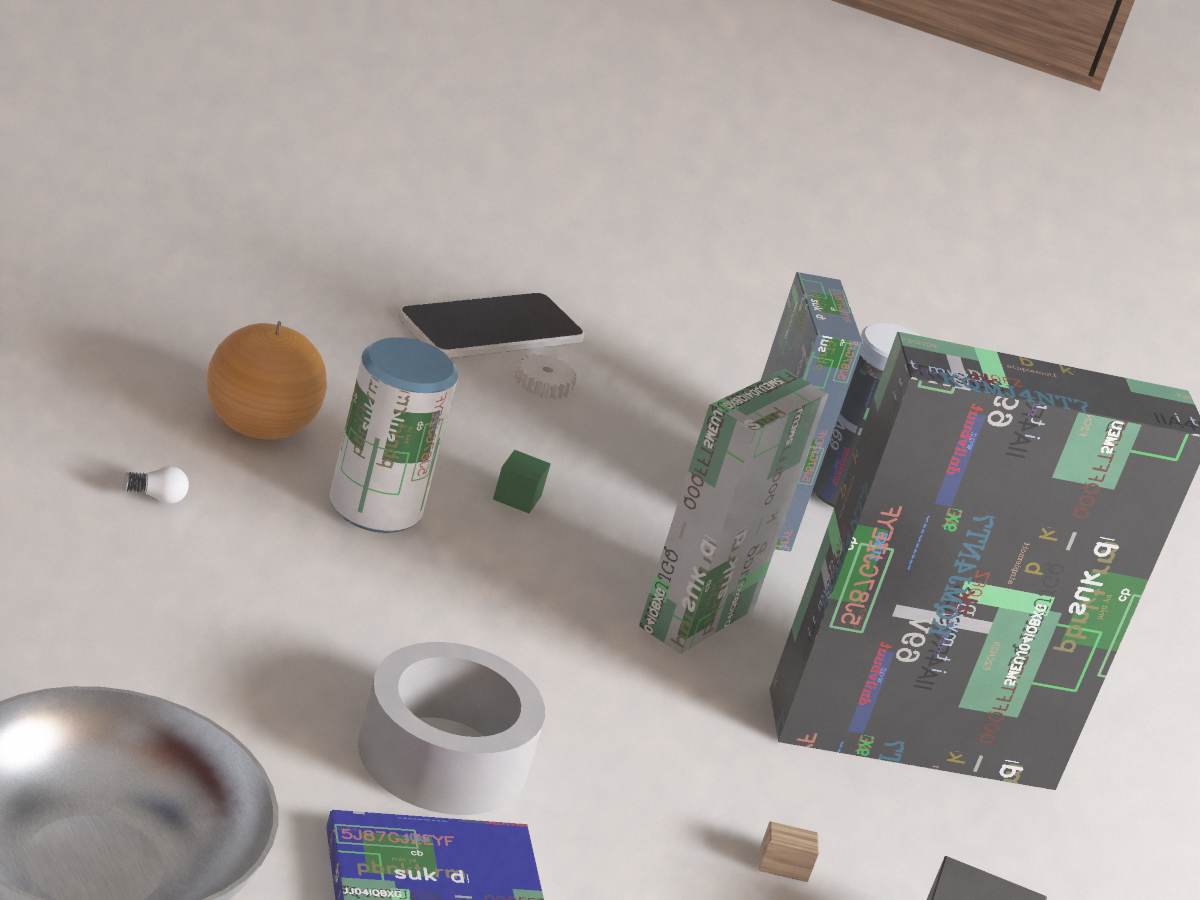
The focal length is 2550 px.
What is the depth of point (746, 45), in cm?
268.5
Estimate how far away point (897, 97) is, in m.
2.667
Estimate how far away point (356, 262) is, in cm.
206.7
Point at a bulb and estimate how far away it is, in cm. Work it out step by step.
Position in the image: (159, 484)
Endpoints: (124, 485), (188, 485)
Apparent size = 188 - 124 = 64 px
Physical size ≈ 4.2 cm
Distance from the camera = focal length * physical size / apparent size = 2550 * 4.2 / 64 = 167.3 cm
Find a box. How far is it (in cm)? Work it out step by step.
Position in the image: (983, 561)
Endpoints: (833, 512), (1130, 618)
Apparent size = sqrt((1130 - 833)^2 + (618 - 512)^2) = 315 px
Physical size ≈ 20.0 cm
Distance from the camera = focal length * physical size / apparent size = 2550 * 20.0 / 315 = 161.9 cm
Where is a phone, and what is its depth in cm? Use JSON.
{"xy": [491, 324], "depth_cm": 201.9}
